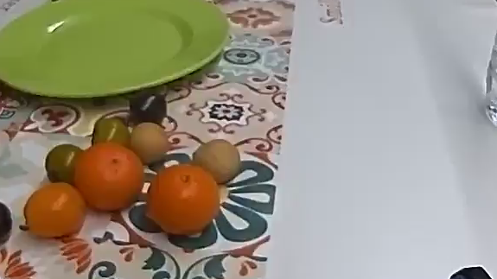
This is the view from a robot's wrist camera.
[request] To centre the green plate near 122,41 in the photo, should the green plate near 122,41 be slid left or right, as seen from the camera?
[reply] Right
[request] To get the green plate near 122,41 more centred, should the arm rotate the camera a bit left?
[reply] Yes
